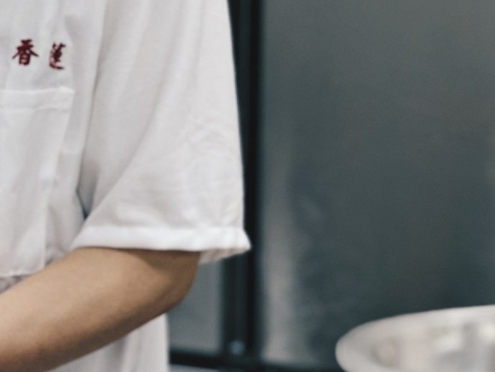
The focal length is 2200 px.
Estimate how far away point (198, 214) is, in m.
1.97
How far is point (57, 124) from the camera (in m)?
1.98
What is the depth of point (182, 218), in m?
1.96
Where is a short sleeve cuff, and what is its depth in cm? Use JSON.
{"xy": [165, 238], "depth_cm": 196.2}
